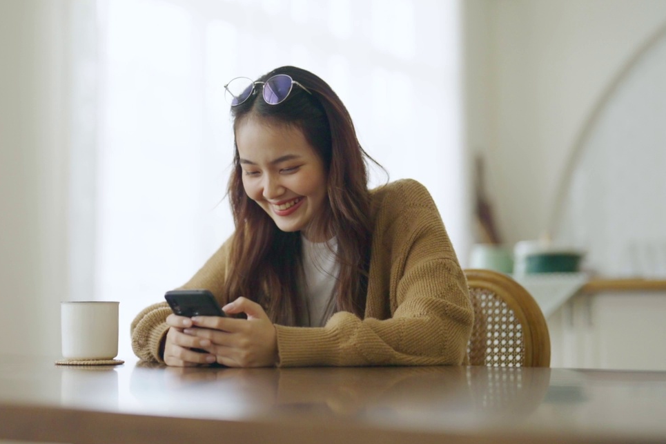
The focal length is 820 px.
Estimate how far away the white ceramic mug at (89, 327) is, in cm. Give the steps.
Opposite edges: (88, 301), (88, 361)
Physical size ~ 8.9 cm
Apparent size = 361 - 301 = 60 px
Depth = focal length * physical size / apparent size = 820 * 8.9 / 60 = 121.6 cm
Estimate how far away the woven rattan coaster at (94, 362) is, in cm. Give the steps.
Opposite edges: (54, 363), (124, 362)
Physical size ~ 10.0 cm
Apparent size = sqrt((124 - 54)**2 + (363 - 362)**2) = 70 px
Depth = focal length * physical size / apparent size = 820 * 10.0 / 70 = 117.1 cm
